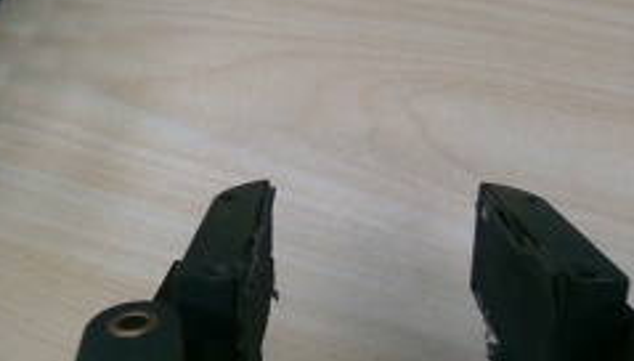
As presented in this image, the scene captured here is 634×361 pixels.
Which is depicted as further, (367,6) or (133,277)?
(367,6)

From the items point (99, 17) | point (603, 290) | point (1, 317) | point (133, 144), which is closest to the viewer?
point (603, 290)

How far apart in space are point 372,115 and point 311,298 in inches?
2.15

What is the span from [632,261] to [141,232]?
12.3 cm

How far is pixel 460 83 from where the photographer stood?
0.164 m

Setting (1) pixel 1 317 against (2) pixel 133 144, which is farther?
(2) pixel 133 144

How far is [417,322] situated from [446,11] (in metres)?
0.096

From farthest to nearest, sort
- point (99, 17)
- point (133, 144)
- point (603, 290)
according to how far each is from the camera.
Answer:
1. point (99, 17)
2. point (133, 144)
3. point (603, 290)

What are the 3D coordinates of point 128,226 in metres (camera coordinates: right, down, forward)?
(-0.049, 0.012, 0.152)

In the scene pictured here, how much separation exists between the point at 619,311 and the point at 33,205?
0.144m

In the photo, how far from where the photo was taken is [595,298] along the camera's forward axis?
6.9cm

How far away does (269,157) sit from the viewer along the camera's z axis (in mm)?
158

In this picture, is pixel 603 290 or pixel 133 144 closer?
pixel 603 290

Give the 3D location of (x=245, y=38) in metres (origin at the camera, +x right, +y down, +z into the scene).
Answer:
(-0.022, -0.044, 0.178)

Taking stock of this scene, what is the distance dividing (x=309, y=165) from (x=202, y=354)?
0.088 m

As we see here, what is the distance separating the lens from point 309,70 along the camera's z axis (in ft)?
0.560

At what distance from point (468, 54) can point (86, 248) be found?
11.9cm

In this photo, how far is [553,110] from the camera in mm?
158

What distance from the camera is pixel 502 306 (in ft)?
0.284

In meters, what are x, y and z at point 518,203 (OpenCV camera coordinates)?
(0.032, 0.004, 0.091)

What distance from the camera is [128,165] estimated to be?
16.1cm

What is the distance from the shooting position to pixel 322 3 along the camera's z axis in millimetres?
182

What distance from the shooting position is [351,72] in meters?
0.169
